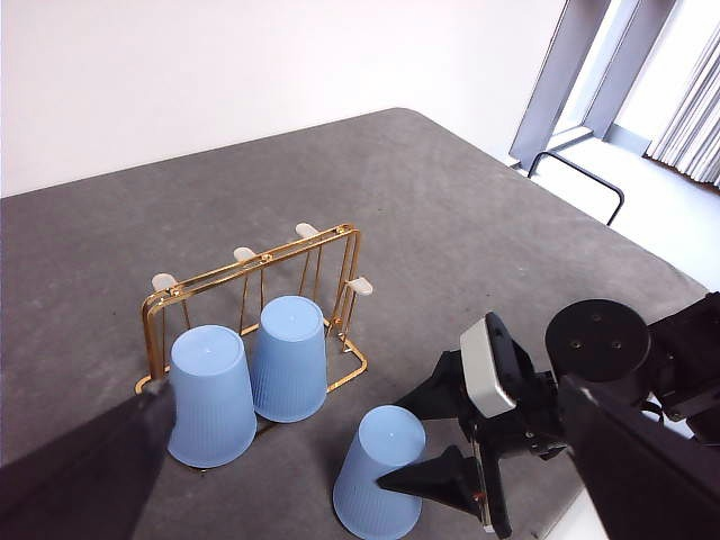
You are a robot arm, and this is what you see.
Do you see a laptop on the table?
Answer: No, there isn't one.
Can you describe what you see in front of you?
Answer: A dark grey table stands against a white wall, with a gold wire rack and light blue ribbed cups on it. A black robotic gripper reaches in from the right beside one of the cups. In the background on the right there is a window area with a pale curtain.
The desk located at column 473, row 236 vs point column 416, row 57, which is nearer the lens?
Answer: the desk located at column 473, row 236
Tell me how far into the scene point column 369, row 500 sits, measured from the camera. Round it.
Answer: ~43 cm
